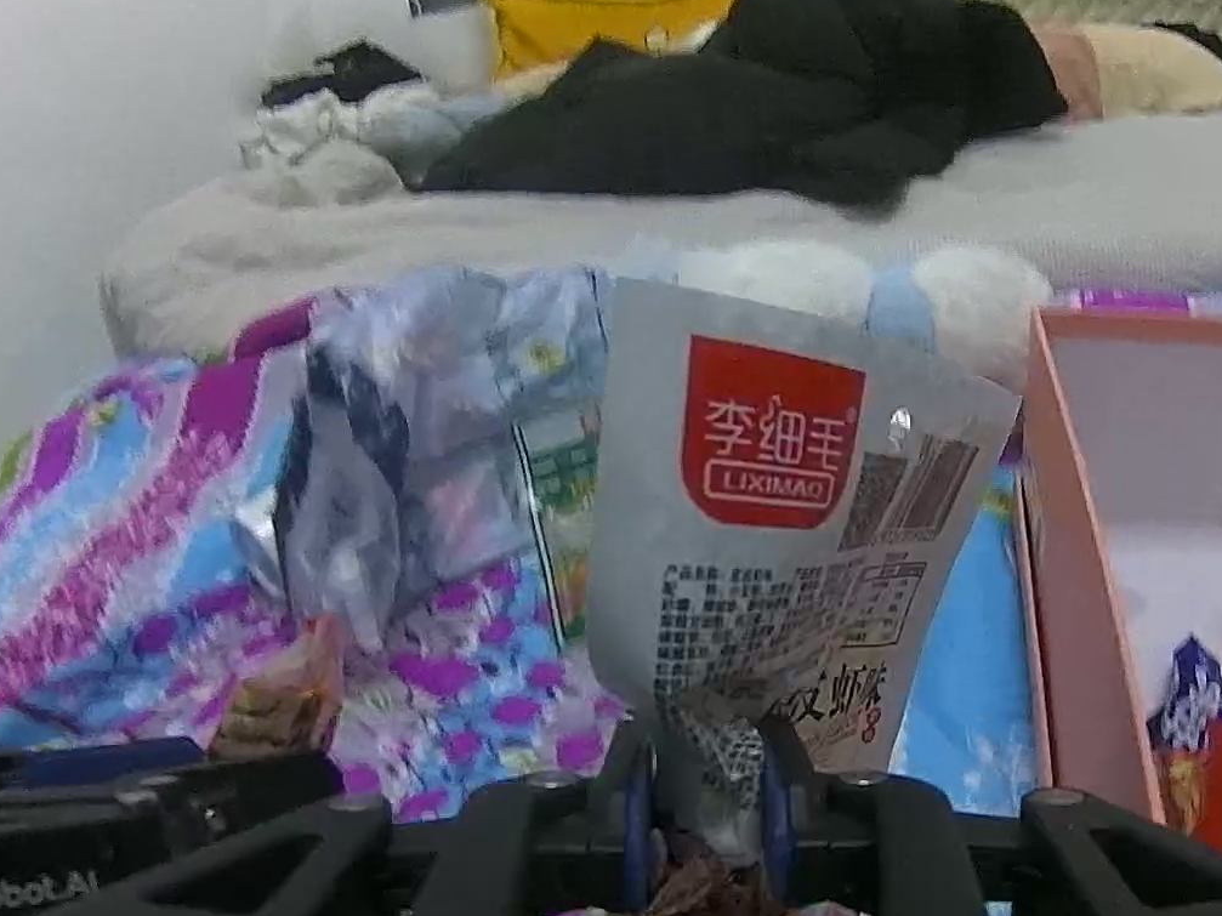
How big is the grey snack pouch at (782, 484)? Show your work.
Actual size: about 5.9 cm
Edges: (719, 761), (821, 319)
Apparent size = sqrt((821 - 719)^2 + (761 - 319)^2) = 454 px
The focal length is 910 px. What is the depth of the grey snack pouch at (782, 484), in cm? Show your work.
Distance from the camera = focal length * actual size / apparent size = 910 * 5.9 / 454 = 11.8 cm
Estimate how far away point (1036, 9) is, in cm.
154.7
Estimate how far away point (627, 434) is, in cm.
10.7
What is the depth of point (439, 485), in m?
0.468
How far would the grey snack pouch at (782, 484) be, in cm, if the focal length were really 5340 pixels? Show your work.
Distance from the camera = focal length * actual size / apparent size = 5340 * 5.9 / 454 = 69.4 cm
